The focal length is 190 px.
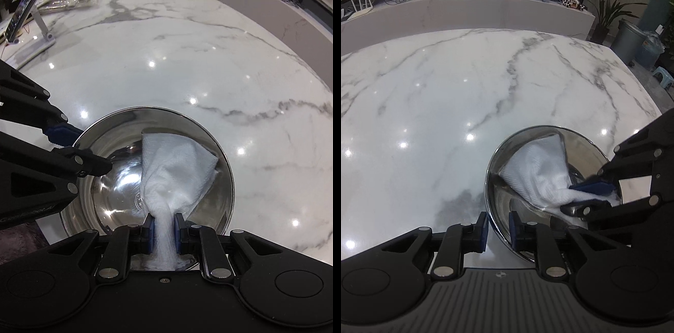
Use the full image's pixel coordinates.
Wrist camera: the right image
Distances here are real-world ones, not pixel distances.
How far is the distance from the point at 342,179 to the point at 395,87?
0.18 metres

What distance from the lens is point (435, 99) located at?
0.901 ft

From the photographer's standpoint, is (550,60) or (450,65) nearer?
(450,65)

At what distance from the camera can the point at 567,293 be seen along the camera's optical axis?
0.05 m

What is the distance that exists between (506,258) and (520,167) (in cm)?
10.0

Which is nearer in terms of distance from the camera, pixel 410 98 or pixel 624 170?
pixel 624 170

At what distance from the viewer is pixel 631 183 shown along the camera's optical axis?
10.39 inches

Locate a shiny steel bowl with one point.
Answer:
(583, 143)

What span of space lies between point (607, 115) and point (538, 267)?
13.50 inches

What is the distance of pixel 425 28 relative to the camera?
40.24 inches

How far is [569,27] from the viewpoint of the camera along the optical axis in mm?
1213

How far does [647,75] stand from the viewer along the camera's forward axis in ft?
4.98

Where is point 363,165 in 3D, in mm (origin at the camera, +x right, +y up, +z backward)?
(-196, 3, -208)

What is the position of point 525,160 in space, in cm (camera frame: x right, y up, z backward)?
(1.7, 0.5, -18.2)

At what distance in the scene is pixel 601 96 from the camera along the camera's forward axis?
1.149ft

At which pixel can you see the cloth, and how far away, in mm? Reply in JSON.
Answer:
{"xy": [536, 166], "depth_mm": 182}

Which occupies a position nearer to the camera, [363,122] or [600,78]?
[363,122]

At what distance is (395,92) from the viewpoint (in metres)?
0.27

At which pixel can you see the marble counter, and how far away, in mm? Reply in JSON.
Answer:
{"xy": [419, 102], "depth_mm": 268}

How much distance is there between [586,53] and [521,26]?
1.06 meters
